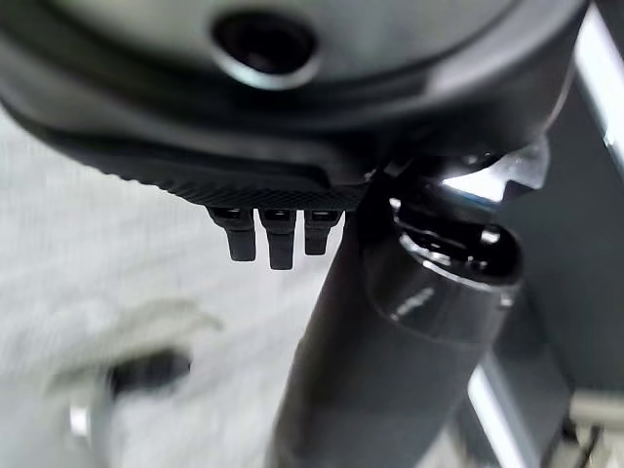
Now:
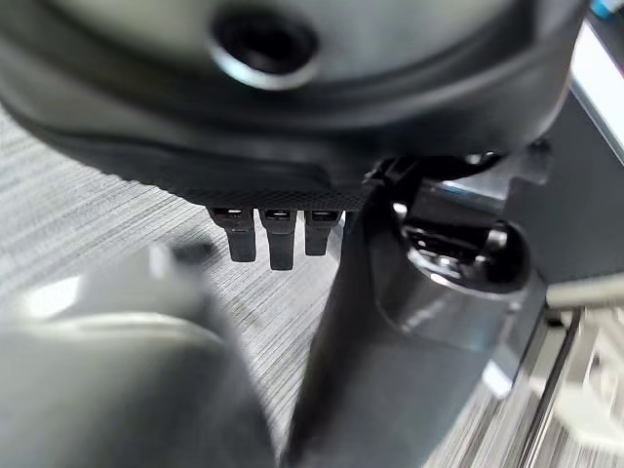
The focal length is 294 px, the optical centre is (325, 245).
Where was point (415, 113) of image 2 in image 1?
on the gripper
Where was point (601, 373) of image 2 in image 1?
out of view
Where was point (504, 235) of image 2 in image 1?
on the gripper
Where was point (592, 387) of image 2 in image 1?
out of view
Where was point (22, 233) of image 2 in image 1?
[147, 206]
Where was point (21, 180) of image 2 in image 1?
hidden
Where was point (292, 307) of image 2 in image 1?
hidden
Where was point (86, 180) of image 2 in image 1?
hidden
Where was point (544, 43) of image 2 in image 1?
on the gripper
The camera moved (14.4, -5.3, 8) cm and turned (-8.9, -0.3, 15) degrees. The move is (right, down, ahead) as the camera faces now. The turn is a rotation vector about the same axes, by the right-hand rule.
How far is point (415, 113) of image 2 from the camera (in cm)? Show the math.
In image 1: it moves with the camera, so can't triangulate
Depth ≈ 5.0 cm
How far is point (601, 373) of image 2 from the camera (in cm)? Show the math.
In image 1: out of view, so can't triangulate
Depth ≈ 82.6 cm
